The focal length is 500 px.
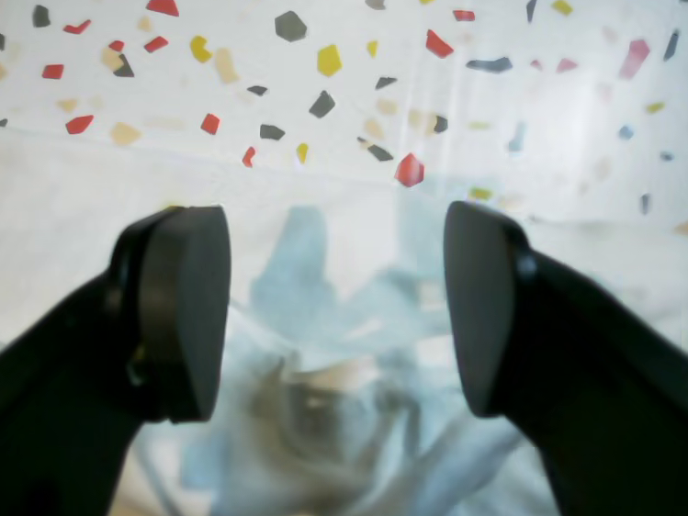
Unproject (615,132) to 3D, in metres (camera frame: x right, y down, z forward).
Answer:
(0.115, -0.053, 0.217)

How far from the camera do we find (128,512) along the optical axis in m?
0.184

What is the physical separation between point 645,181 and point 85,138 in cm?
23.4

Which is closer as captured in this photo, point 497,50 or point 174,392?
point 174,392

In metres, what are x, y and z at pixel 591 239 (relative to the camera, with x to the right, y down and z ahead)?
(0.102, -0.008, 0.211)

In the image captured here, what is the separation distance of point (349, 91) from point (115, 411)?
0.551 feet

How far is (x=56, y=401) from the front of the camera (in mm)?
67

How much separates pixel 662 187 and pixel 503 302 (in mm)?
171

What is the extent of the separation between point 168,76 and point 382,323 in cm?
13.8

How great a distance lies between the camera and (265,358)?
0.195 meters

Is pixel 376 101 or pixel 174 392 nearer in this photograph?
pixel 174 392

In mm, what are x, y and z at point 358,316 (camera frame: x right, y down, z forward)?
(6, 24, 206)

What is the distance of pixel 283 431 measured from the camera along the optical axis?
0.614 feet

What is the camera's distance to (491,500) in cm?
18.9

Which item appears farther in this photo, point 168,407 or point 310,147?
point 310,147

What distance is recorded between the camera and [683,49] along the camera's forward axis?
22.2 cm

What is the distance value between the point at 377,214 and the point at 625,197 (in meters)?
0.104

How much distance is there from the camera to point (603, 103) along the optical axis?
218mm

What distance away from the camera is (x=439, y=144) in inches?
8.41

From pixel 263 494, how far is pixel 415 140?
150 mm

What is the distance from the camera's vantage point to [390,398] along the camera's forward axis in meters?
0.193
